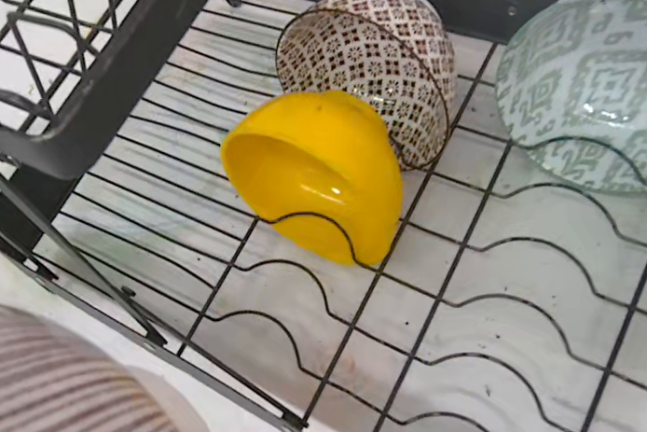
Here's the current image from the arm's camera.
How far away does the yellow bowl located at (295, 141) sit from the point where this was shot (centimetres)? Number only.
31.5
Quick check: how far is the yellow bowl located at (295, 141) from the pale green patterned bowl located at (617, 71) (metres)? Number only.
0.201
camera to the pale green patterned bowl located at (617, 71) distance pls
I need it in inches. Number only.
14.2
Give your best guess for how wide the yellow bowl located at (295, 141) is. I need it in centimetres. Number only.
9.7
